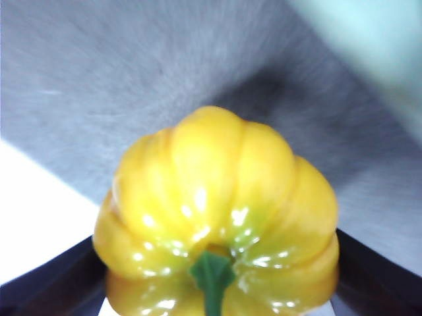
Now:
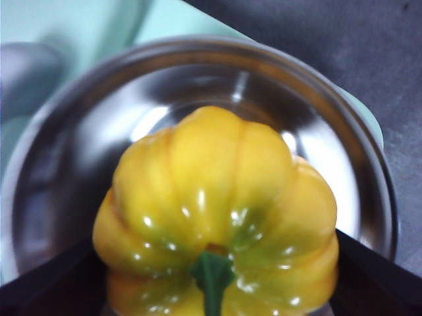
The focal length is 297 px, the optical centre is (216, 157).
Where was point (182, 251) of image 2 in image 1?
moved
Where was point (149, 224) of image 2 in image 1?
moved
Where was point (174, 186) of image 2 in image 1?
moved
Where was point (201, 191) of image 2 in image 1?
moved
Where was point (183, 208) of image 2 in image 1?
moved
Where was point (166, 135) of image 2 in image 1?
moved
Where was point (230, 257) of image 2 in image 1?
moved
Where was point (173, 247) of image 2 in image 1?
moved
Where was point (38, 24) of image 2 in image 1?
out of view
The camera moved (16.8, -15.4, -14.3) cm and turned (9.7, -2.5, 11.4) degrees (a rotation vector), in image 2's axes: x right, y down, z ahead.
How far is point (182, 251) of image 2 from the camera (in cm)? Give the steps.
Same point in image 1: it moved, so can't triangulate
Estimated depth ≈ 7.7 cm
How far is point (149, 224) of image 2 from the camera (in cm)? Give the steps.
Same point in image 1: it moved, so can't triangulate
Estimated depth ≈ 7.7 cm
